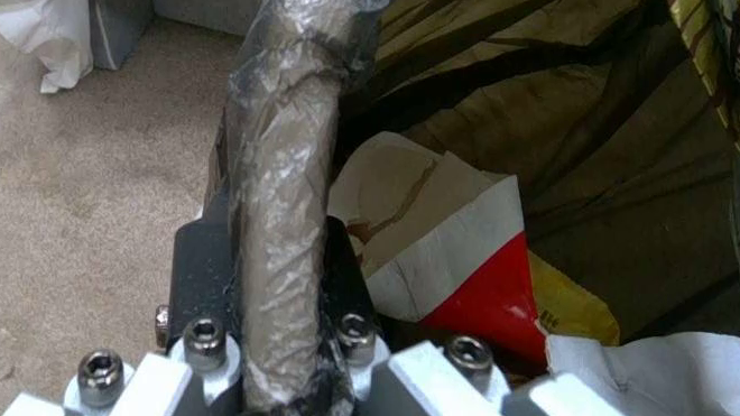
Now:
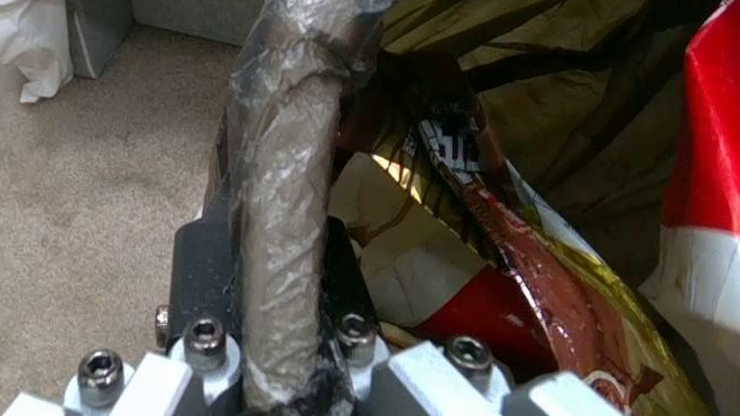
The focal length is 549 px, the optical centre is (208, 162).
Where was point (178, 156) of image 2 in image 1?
[199, 150]
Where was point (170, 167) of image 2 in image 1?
[191, 161]
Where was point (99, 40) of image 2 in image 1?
[120, 32]
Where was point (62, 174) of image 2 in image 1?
[82, 165]
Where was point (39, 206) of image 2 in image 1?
[60, 197]
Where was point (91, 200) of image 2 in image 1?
[111, 192]
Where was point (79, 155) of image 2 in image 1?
[99, 146]
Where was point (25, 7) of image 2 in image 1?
out of view
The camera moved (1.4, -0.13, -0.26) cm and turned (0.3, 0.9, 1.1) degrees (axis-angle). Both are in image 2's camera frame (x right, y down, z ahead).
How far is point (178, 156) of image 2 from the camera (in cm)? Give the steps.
Match in image 1: (199, 150)
Lens distortion: small
With the camera's turn undone = (199, 150) rotated by (-0.3, -0.9, -1.1) degrees = (190, 153)
Parallax in x = 190 - 178 = 12 px
Pixels from centre = 190 - 208 = -18 px
Depth = (focal length · move right - pixels from centre · move ahead) / parallax = (549 · 1.4 - (-18) · (-0.26)) / 12 = (768.6 - 4.68) / 12 = 763.92 / 12 = 63.7 cm
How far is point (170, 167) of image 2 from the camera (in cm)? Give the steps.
Match in image 1: (191, 161)
Lens distortion: small
With the camera's turn undone = (191, 161) rotated by (-0.3, -0.9, -1.1) degrees = (182, 164)
Parallax in x = 182 - 170 = 12 px
Pixels from centre = 182 - 208 = -26 px
Depth = (focal length · move right - pixels from centre · move ahead) / parallax = (549 · 1.4 - (-26) · (-0.26)) / 12 = (768.6 - 6.76) / 12 = 761.84 / 12 = 63.5 cm
